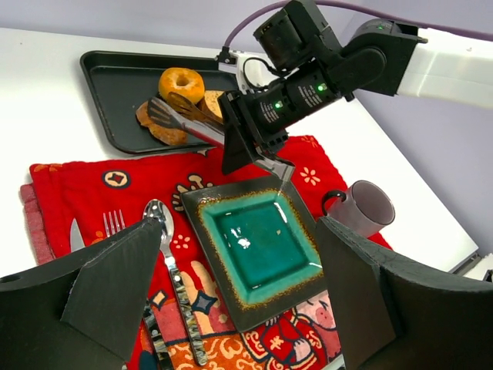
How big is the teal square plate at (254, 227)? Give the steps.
Real span ≈ 20.2 cm
Edge pixels: (235, 183), (289, 307)
Span in the image = √((289 − 235)² + (307 − 183)²) = 135 px
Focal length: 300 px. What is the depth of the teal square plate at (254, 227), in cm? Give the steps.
Distance = focal length × real span / span in the image = 300 × 20.2 / 135 = 44.9 cm
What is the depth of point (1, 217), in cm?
34.6
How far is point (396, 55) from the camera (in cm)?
29.4
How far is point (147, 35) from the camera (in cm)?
64.9
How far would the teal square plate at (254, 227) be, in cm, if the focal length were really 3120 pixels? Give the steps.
Distance = focal length × real span / span in the image = 3120 × 20.2 / 135 = 466.8 cm
